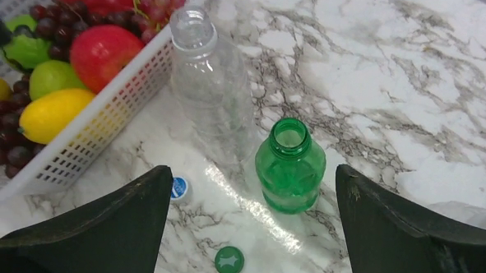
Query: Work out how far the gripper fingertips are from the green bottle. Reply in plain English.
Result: The separation between the fingertips and the green bottle measures 8.8 centimetres.
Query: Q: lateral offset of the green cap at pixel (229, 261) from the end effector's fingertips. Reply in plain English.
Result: The arm's lateral step to align the jaws with the green cap at pixel (229, 261) is 3.1 centimetres left.
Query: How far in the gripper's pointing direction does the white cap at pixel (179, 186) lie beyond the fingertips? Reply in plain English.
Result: The approach depth from the fingertips to the white cap at pixel (179, 186) is about 10.7 centimetres.
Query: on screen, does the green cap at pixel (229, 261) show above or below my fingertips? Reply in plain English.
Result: The green cap at pixel (229, 261) appears below the fingertips in the picture.
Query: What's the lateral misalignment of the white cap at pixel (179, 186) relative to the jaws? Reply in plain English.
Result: The horizontal offset in the image from the tool tip to the white cap at pixel (179, 186) is 9.0 centimetres left.
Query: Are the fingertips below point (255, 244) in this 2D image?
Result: No.
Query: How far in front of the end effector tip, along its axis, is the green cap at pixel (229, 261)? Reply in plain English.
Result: The approach-axis offset between the TCP and the green cap at pixel (229, 261) is 2.9 centimetres.
